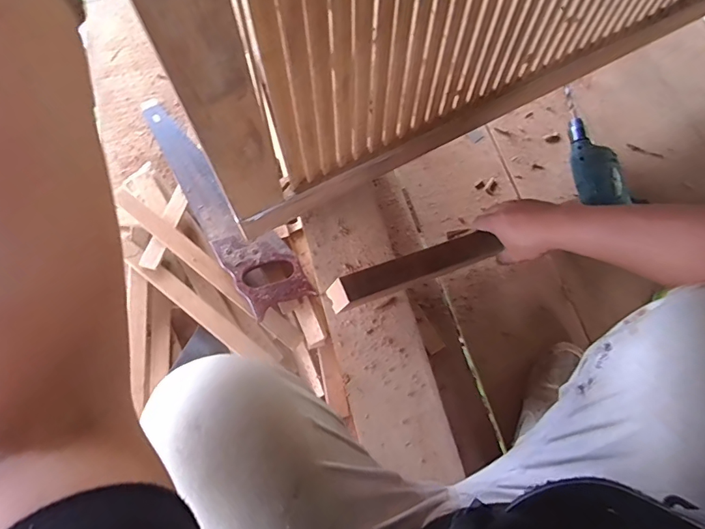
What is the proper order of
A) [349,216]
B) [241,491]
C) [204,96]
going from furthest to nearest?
1. [349,216]
2. [204,96]
3. [241,491]

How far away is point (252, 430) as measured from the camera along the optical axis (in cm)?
31.4

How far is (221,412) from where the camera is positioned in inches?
12.15

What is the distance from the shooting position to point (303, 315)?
717 millimetres

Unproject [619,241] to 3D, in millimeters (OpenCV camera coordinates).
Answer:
(276, -24, 469)

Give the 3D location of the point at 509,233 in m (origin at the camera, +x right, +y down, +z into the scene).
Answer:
(0.206, -0.041, 0.595)

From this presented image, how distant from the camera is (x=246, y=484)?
30.3 cm

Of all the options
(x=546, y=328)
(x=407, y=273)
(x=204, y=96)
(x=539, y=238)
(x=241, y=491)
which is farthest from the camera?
(x=546, y=328)

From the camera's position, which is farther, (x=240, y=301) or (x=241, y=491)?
(x=240, y=301)

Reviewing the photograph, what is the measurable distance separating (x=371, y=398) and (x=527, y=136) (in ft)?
1.908

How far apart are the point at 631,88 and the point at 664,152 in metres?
0.150

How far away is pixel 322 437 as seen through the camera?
14.05 inches

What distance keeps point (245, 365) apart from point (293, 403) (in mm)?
49

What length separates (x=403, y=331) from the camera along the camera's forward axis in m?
0.650

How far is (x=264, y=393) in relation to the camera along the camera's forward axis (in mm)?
331

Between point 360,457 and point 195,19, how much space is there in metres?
0.380

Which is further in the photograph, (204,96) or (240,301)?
(240,301)

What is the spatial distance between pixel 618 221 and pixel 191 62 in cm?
43.5

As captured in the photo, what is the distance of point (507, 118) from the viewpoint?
2.929ft

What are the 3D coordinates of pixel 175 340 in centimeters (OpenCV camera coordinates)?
(-28.9, 12.4, 74.1)

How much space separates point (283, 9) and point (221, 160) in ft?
0.554

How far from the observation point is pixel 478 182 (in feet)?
2.743

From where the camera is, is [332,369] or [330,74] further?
[332,369]
